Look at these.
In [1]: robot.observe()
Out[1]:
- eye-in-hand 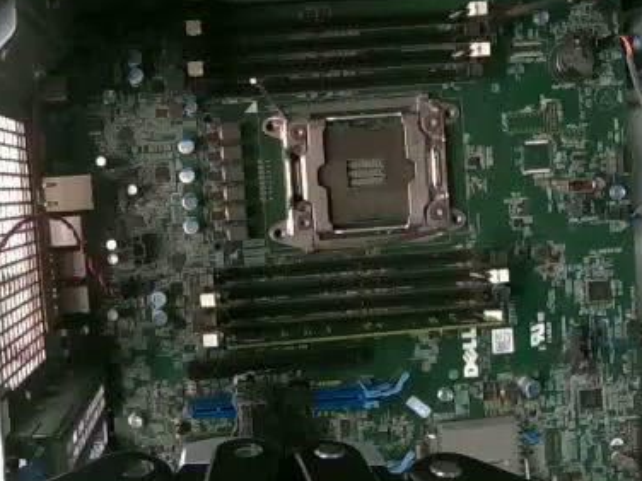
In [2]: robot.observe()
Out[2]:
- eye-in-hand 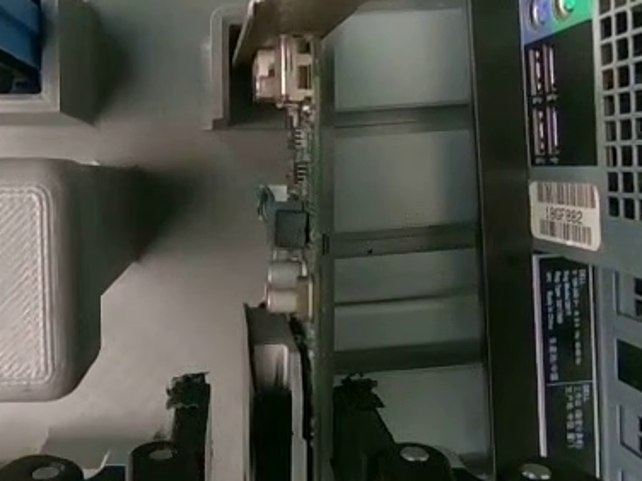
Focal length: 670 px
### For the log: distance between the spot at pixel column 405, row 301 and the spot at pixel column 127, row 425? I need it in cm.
10.1

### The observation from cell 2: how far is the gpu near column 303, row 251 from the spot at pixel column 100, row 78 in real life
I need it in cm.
10.0

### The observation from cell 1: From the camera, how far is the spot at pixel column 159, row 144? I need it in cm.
33.9

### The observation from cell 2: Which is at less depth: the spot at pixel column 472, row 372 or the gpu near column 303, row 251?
gpu near column 303, row 251

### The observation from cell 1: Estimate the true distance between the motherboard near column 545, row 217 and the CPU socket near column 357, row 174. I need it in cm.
10.3

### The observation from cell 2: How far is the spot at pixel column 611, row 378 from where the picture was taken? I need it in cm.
21.8

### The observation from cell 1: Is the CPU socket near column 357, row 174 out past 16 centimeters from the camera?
yes

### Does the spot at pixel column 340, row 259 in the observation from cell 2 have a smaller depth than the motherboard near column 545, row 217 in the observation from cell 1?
yes

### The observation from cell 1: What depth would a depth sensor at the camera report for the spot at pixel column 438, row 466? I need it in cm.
10.9

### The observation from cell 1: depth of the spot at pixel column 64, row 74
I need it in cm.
32.8

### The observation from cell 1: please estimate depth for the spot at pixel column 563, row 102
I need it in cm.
36.8

